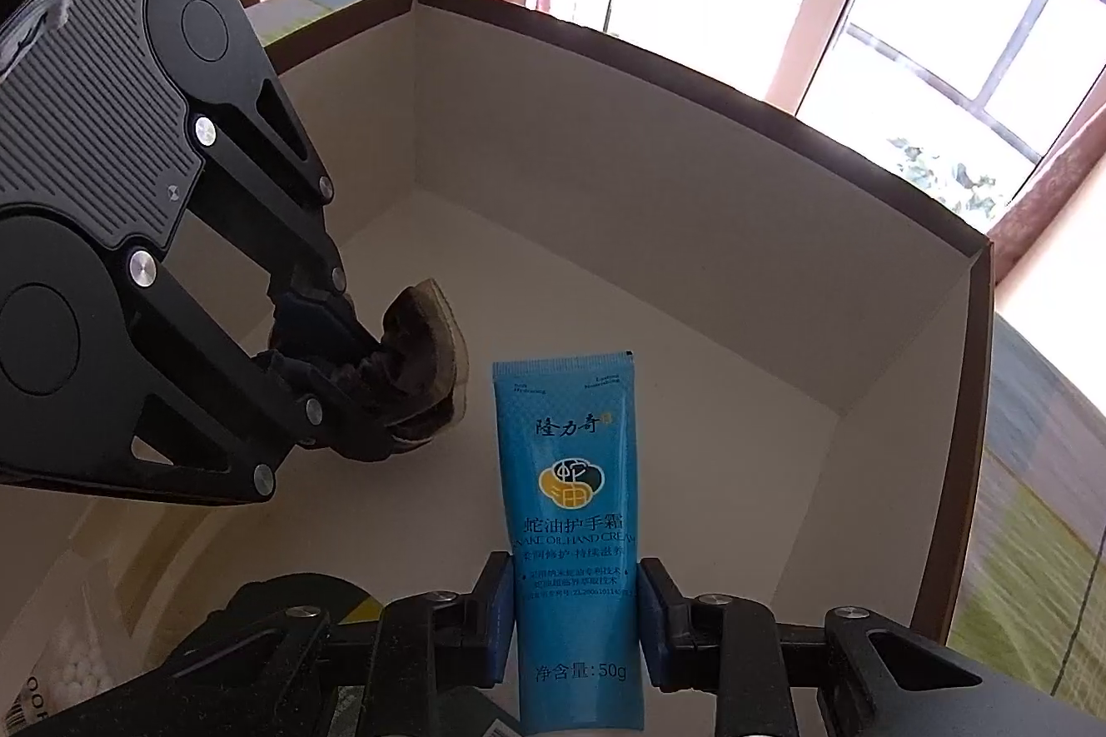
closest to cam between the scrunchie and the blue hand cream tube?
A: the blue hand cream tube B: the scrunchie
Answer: A
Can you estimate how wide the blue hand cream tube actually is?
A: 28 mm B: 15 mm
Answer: A
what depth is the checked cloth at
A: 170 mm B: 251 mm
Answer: B
